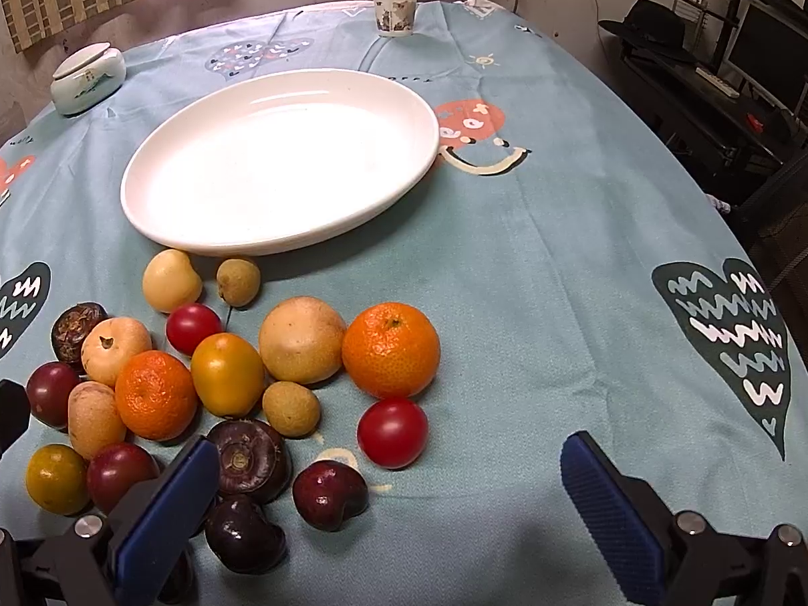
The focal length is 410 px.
Pushing the white plate at 280,162 to the red tomato at 391,433 moves it, in depth from the camera, closer
In this shot, the vertical image direction of the white plate at 280,162 with respect to the red tomato at 391,433 is up.
